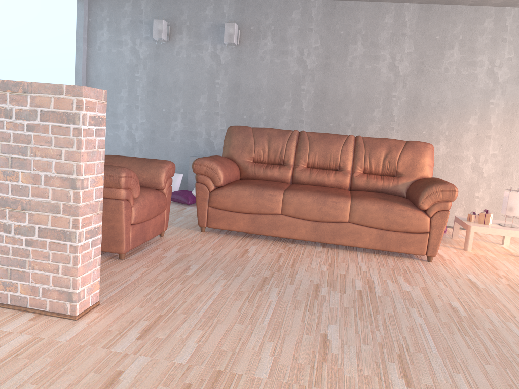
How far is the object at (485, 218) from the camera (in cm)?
426.5
